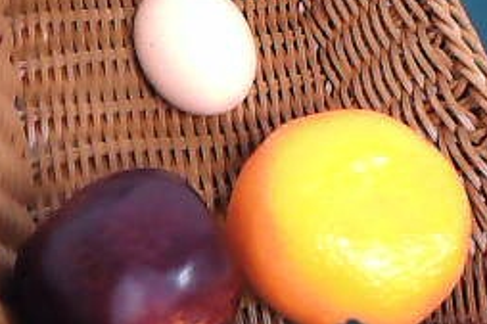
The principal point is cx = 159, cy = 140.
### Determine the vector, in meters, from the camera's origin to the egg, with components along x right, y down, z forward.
0.014, -0.033, 0.319

